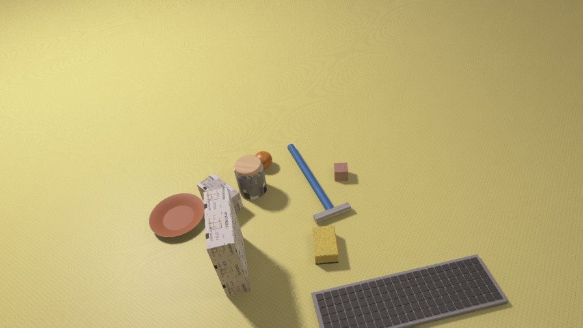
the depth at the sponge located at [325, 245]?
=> 98.2 cm
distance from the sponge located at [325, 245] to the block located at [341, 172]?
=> 27.1 cm
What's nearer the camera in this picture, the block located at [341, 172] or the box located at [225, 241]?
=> the box
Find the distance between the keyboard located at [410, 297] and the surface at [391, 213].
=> 26.5 cm
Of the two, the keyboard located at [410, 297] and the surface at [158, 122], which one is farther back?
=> the surface at [158, 122]
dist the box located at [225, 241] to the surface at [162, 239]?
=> 36.9 cm
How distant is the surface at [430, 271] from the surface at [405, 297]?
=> 10.0 cm
